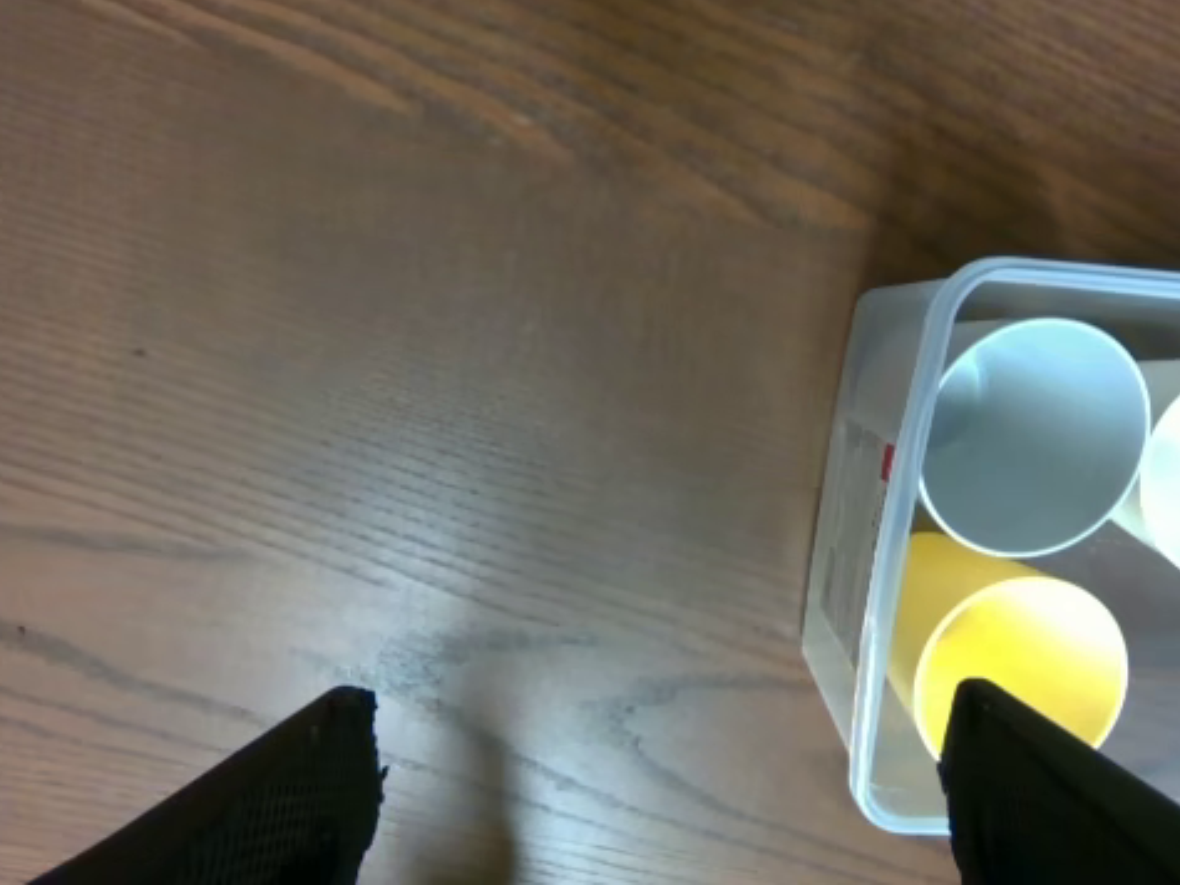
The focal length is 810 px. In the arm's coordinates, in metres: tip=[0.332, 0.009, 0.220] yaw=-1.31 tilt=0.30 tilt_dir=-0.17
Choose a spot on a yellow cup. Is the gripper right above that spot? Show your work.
Yellow cup: pixel (999, 622)
Going straight down, the gripper lands at: (567, 415)
Offset right in the image ≈ 0.143 m
Offset up in the image ≈ -0.059 m
Image right, in the arm's axes = (cos(yaw), sin(yaw)) = (cos(-1.31), sin(-1.31)) = (0.258, -0.966)
Image up, in the arm's axes = (-sin(yaw), cos(yaw)) = (0.966, 0.258)
Move = offset right · image right + offset up · image up = 0.143 · (0.258, -0.966) + (-0.059) · (0.966, 0.258) = (-0.020, -0.153) m
Goal = tip + move = (0.332, 0.009) + (-0.020, -0.153) = (0.312, -0.144) m
Distance to move = √((-0.020)² + (-0.153)²) = 0.154 m
Lined up (within 0.02 m)? 0.154 ≥ 0.02, so no
